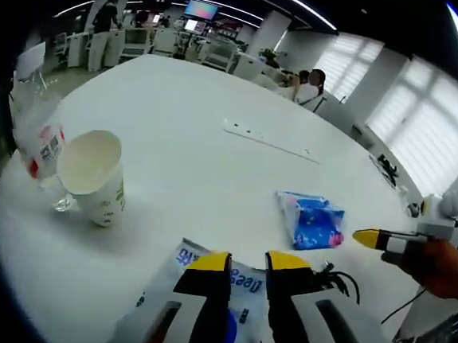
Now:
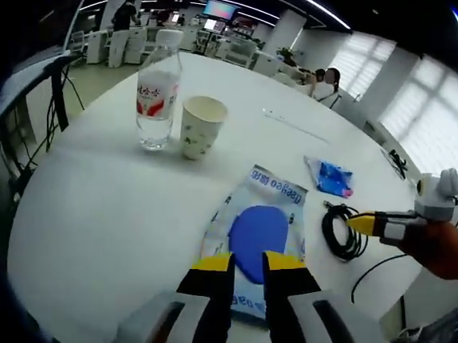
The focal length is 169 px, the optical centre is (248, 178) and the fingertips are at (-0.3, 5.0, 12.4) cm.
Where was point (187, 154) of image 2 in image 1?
[94, 220]
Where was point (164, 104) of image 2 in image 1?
[38, 164]
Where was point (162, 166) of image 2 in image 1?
[66, 238]
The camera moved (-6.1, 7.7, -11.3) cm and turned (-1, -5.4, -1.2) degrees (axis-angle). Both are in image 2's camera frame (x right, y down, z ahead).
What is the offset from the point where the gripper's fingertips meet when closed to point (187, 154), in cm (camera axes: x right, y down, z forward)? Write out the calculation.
Match in image 1: (94, 220)
Lens distortion: too large to triangulate
Depth ≈ 24.6 cm
Right of the camera ≈ -9.4 cm
Down from the camera ≈ -3.7 cm
Offset = (right, down, depth) - fingertips = (-9.4, -3.7, 24.6) - (-0.3, 5.0, 12.4) = (-9.1, -8.7, 12.2) cm
Between the fingers? no
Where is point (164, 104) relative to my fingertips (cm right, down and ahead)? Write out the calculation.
Match in image 1: (38, 164)
Lens distortion: too large to triangulate
Depth ≈ 17.9 cm
Right of the camera ≈ -10.6 cm
Down from the camera ≈ -9.4 cm
Offset = (right, down, depth) - fingertips = (-10.6, -9.4, 17.9) - (-0.3, 5.0, 12.4) = (-10.3, -14.4, 5.5) cm
Between the fingers? no
